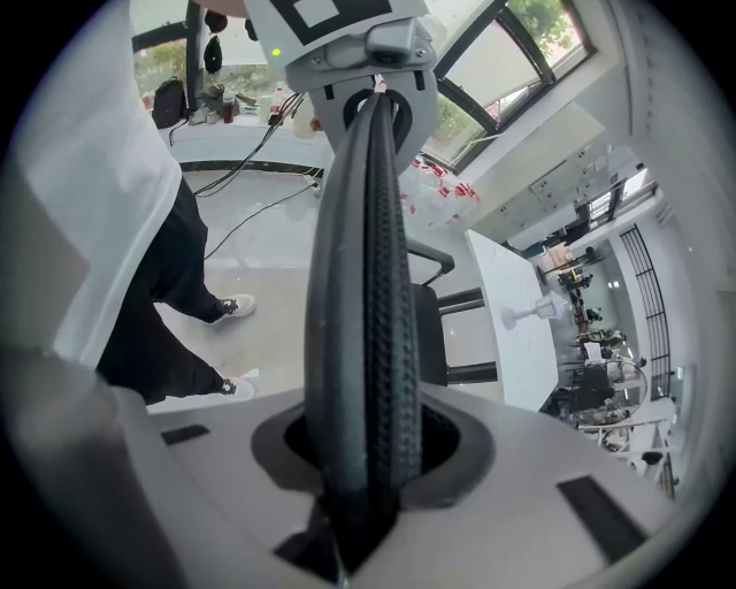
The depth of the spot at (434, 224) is 1.45 m.
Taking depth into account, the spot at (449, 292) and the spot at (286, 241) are 1.38 m apart.
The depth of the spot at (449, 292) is 1.51 m.
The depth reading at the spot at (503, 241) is 1.99 m.
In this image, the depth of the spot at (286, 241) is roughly 1.02 m.
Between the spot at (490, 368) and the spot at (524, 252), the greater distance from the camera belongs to the spot at (524, 252).
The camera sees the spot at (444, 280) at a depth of 1.54 m.
